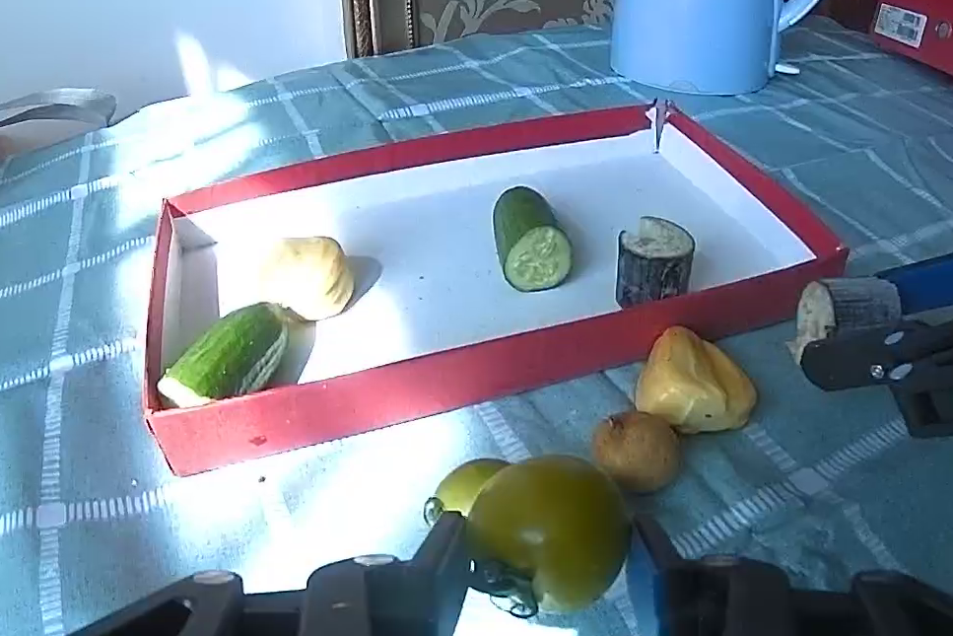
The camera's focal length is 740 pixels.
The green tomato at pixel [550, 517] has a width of 1.2 inches.
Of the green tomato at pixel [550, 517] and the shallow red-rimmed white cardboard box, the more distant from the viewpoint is the shallow red-rimmed white cardboard box.
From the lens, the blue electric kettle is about 22.3 inches away.
